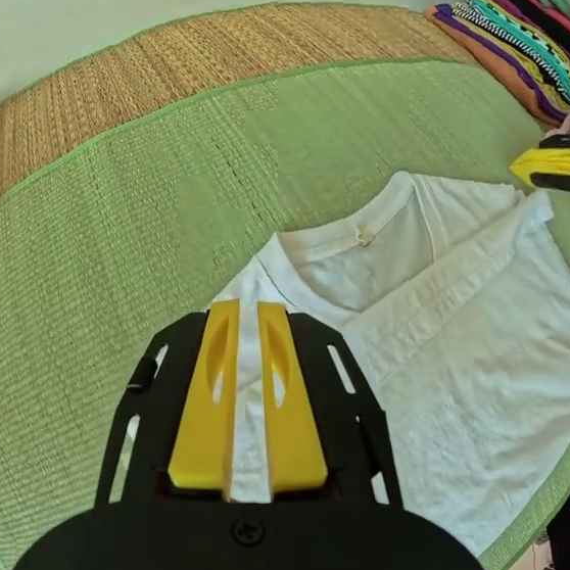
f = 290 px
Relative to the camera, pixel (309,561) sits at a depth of 1.5 in.
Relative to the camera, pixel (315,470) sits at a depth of 2.4 in.
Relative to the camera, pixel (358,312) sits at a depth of 10.9 in.
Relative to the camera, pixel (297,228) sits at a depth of 11.5 in.
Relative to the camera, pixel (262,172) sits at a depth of 12.2 in.
